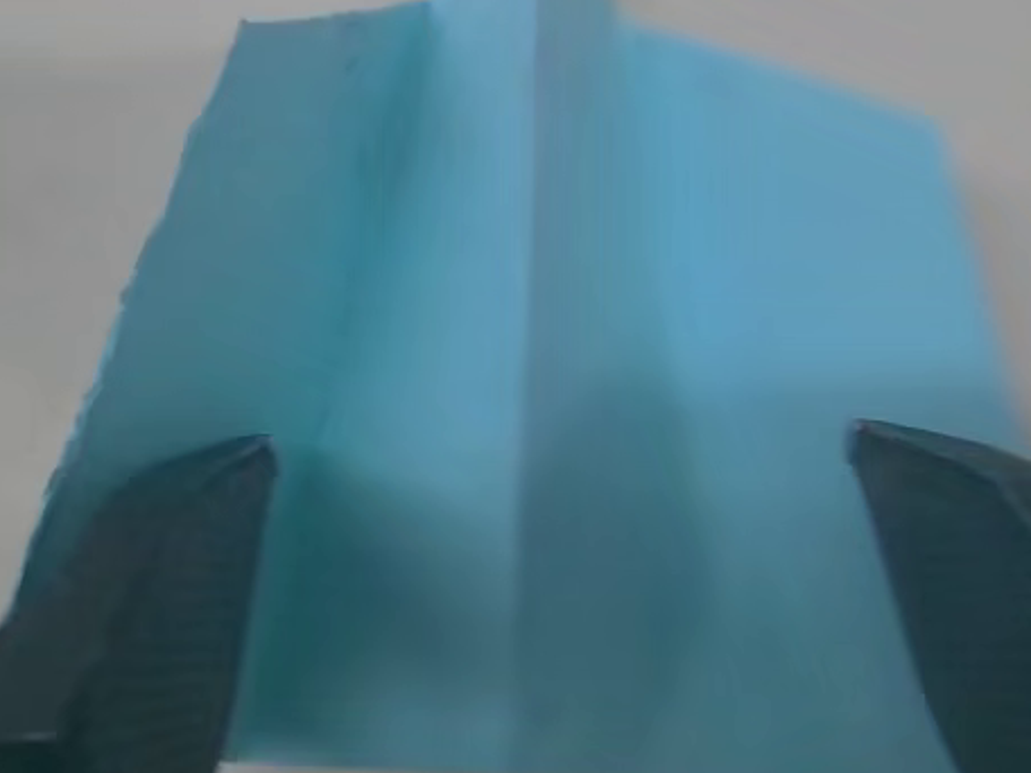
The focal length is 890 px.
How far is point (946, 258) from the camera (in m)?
0.120
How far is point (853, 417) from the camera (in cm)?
10.8
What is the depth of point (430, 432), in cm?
9.8
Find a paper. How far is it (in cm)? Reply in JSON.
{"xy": [688, 233], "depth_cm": 12.4}
